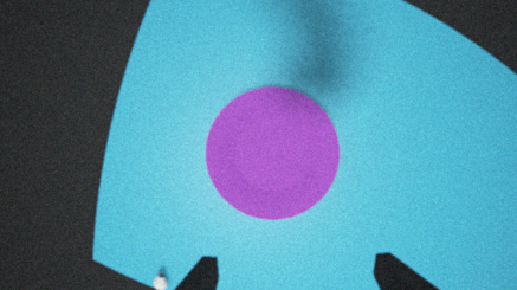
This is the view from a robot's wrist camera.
Aligning with the bulb. Lateral correction? Vertical correction? Give it in inches. Answer: Left 7.9 in, down 8.5 in.
tcp to the plate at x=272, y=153 along the approach axis, how far
Give it in inches. Answer: 12.1 in.
Specify the displacement of the fingertips to the spot at x=166, y=37, resolved along the gripper's left-right, up-down and forward-back axes. Give it in inches. Answer: Left 6.6 in, up 7.0 in, forward 12.2 in.
In the picture from the camera on the wrist, what's the up/down difference between the spot at x=278, y=50 and the gripper's direction line? Give it in inches. Answer: Up 5.8 in.
Which way must you shift to be aligned with the spot at x=267, y=172: left or right? Answer: Left.
In the gripper's frame, what is the left/right and up/down move toward the plate? Give it in inches. Answer: Left 0.3 in, up 0.0 in.
